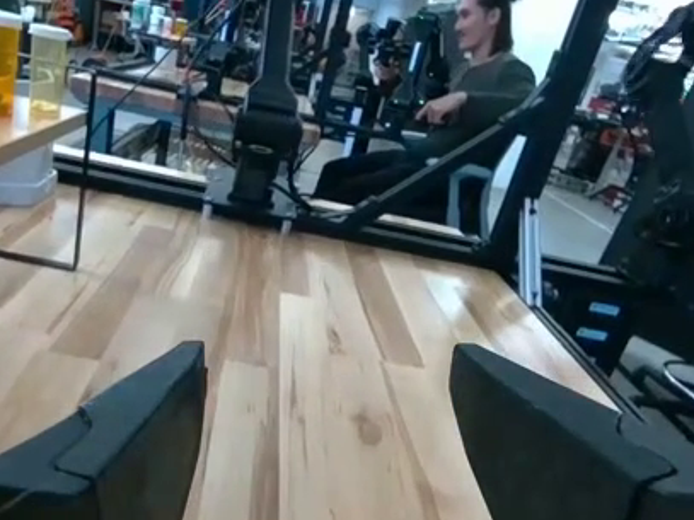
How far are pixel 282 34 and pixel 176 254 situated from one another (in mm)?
305

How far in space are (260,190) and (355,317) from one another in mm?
266

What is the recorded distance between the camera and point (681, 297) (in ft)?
2.848

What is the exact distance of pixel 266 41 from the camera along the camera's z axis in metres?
0.678

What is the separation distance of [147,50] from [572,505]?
7.729ft

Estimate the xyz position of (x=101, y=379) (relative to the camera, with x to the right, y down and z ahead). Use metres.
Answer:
(-0.169, 0.082, 0.362)

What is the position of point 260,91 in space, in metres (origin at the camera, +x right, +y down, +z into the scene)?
(-0.111, -0.213, 0.694)

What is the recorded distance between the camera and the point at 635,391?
8.411 ft

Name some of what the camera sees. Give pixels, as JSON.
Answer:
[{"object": "seated person", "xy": [466, 74]}]

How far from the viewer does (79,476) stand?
5.5cm

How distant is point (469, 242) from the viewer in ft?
2.740

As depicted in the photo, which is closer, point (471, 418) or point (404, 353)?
point (471, 418)

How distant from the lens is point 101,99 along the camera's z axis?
5.297 feet

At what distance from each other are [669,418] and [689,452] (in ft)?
9.005

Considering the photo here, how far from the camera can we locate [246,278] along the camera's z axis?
573mm

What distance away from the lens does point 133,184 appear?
71.3cm

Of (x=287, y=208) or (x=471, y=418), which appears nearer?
(x=471, y=418)

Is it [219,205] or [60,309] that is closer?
[60,309]
